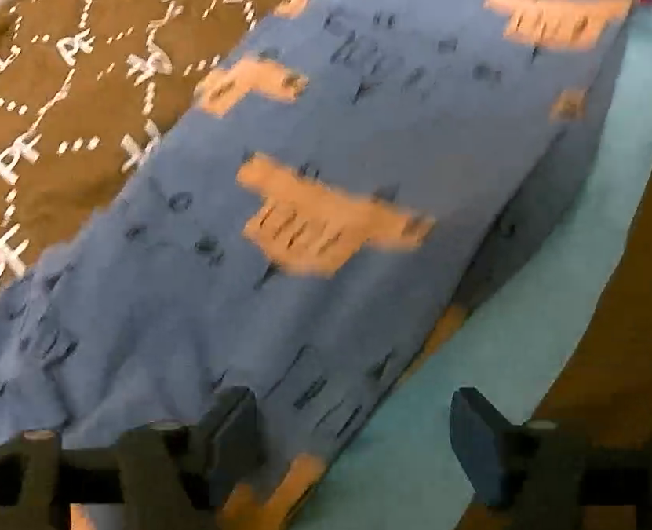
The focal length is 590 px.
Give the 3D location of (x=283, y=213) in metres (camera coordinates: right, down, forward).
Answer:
(-0.018, -0.022, 0.252)

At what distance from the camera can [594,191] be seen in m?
0.20

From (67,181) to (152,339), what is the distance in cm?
14.1

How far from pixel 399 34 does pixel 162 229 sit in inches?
6.24

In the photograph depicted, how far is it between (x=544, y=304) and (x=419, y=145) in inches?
3.73

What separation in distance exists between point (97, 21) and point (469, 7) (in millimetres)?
296

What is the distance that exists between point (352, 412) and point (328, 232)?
0.253 feet

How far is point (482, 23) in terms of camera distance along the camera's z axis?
28.6 centimetres

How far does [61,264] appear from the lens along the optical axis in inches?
9.74

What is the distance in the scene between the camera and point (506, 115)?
0.796 ft

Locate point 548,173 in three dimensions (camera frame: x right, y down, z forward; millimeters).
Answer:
(87, -36, 217)

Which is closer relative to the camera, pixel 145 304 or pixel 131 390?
pixel 131 390

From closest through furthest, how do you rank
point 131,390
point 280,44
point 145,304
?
point 131,390
point 145,304
point 280,44

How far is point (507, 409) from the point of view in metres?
0.18

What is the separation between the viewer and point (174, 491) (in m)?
0.08

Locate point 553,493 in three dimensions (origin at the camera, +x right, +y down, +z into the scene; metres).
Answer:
(0.032, 0.033, 0.074)

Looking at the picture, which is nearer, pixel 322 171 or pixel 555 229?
pixel 555 229

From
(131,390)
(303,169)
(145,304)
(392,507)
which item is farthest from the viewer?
(303,169)

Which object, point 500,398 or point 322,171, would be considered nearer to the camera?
point 500,398

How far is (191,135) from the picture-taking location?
283mm

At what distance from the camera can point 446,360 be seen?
0.650 ft

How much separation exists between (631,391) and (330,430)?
100 millimetres

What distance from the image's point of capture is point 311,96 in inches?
11.04
